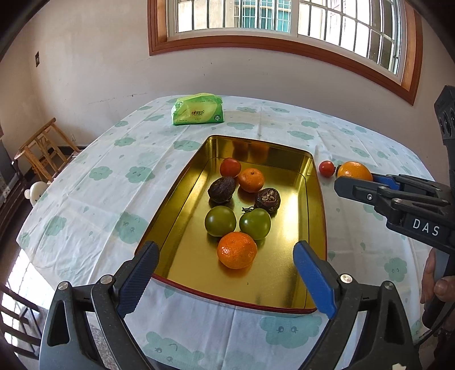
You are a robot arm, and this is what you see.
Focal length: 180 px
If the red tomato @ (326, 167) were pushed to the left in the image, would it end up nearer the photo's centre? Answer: yes
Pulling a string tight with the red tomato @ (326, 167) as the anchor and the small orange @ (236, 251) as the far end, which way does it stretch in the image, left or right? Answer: left
